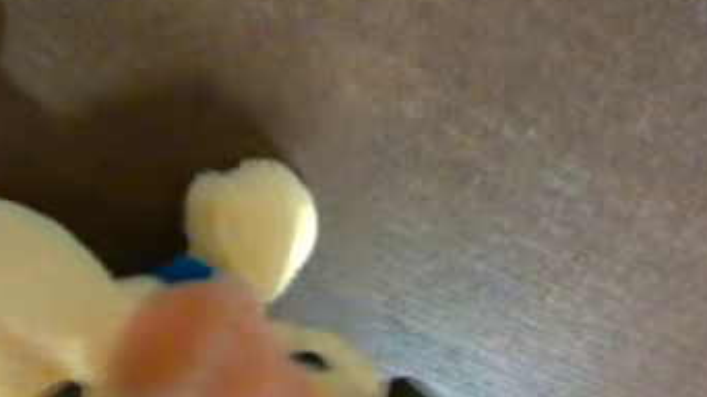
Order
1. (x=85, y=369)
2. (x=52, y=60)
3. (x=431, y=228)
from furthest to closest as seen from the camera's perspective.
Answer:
(x=431, y=228) > (x=52, y=60) > (x=85, y=369)

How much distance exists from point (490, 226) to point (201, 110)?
0.08m

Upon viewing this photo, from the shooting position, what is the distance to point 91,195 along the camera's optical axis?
14.9cm

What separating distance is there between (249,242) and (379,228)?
0.114 feet

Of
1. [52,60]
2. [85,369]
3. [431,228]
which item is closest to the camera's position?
[85,369]

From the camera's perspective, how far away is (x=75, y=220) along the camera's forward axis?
14.9 cm

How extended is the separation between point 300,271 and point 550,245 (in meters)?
0.06

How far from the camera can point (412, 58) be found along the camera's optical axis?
16.0 cm

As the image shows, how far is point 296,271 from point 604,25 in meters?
0.09

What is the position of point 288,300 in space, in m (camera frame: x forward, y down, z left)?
(0.166, 0.025, 0.017)

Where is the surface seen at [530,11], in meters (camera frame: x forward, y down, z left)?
(0.164, -0.044, -0.040)

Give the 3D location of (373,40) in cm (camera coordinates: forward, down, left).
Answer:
(15.7, -3.7, -0.4)

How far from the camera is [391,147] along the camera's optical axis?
0.16 m

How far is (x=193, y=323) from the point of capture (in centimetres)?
8.8

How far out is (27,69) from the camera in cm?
14.0

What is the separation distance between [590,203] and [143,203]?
0.11m

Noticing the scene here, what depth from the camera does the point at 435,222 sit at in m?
0.17

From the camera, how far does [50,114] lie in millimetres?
143

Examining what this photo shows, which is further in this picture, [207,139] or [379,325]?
[379,325]

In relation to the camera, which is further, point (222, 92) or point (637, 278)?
point (637, 278)

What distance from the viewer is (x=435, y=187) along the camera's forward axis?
6.63 inches

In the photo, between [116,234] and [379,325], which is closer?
[116,234]

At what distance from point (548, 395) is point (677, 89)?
0.08 meters
